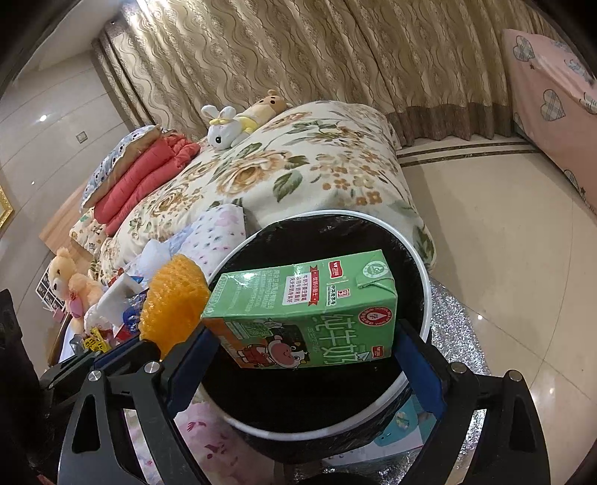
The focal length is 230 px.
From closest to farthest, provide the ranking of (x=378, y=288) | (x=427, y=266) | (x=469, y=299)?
(x=378, y=288) → (x=427, y=266) → (x=469, y=299)

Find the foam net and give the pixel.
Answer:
(172, 299)

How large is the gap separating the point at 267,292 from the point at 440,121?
1.616m

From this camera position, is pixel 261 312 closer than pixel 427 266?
Yes

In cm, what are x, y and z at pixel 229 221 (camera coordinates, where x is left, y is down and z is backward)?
(13.2, -6.1, -39.3)

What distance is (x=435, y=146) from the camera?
3.836 feet

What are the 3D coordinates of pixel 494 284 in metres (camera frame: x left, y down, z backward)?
(-0.598, 0.089, -0.532)

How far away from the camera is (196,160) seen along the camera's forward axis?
80.1 cm

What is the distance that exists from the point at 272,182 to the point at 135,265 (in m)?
0.408

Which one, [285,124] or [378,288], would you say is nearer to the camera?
[378,288]

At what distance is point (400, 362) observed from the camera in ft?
0.311

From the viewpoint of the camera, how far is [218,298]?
0.104 metres

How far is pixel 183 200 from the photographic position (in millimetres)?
572

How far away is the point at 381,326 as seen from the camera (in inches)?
3.57

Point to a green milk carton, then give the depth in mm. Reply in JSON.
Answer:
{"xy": [310, 310], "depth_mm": 88}

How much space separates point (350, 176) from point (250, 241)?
23.4 cm

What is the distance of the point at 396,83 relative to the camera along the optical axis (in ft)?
3.282

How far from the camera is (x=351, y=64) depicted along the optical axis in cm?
96.8

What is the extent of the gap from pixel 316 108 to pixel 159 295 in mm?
749
